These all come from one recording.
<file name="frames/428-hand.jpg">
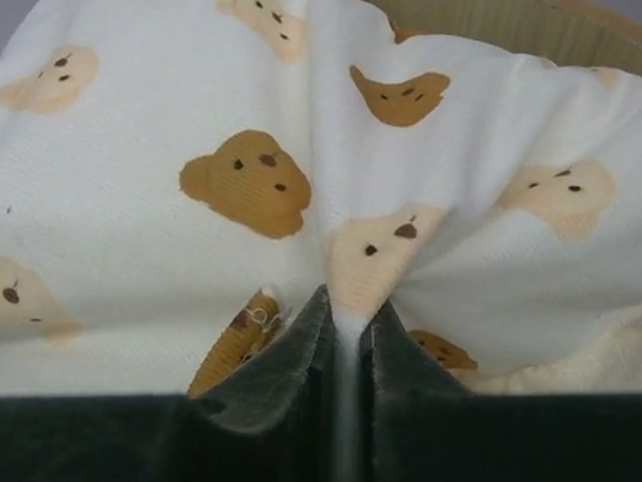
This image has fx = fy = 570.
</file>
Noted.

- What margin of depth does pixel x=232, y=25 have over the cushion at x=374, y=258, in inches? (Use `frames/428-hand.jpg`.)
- 2in
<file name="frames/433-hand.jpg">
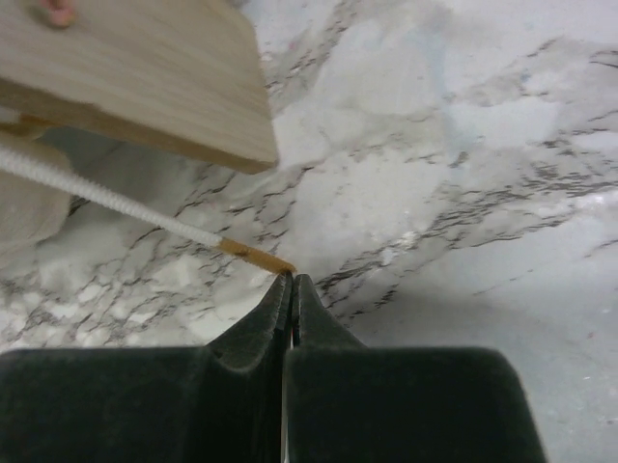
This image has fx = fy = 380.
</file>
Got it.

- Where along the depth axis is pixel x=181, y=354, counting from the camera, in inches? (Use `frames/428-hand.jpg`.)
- 6in
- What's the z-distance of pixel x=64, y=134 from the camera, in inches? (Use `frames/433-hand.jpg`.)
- 10in
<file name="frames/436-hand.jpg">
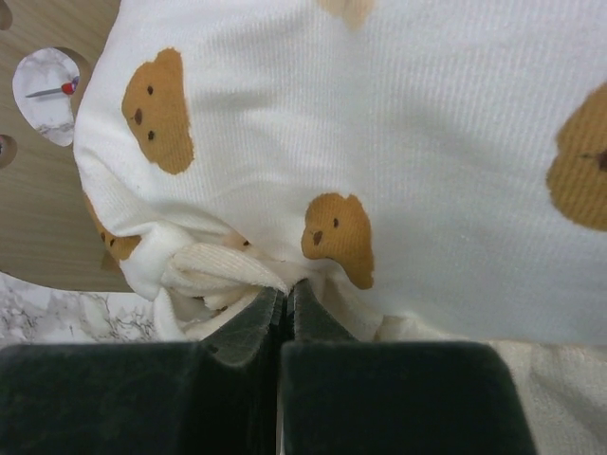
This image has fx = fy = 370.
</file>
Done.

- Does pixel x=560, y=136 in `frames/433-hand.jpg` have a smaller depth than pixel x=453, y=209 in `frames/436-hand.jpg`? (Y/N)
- N
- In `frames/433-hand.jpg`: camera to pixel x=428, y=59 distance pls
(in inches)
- 6in
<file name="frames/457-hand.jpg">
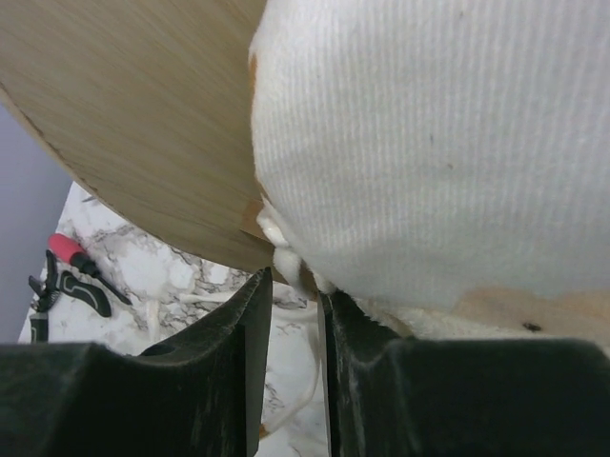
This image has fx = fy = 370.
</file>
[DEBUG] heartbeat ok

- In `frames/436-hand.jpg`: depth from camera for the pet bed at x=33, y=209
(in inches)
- 8in
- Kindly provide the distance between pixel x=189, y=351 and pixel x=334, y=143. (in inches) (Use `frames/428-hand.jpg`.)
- 3in
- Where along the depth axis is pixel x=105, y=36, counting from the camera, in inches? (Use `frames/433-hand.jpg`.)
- 4in
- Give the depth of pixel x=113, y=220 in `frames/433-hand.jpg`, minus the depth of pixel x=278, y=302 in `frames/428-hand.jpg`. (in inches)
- 3in
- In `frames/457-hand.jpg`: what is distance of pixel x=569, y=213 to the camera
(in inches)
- 2in
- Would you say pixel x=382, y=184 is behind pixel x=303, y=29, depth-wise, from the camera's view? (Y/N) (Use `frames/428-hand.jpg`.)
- N
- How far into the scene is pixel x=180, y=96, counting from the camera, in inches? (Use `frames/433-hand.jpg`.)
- 5in
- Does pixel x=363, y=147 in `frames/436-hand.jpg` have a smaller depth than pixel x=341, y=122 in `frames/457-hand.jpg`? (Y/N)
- N
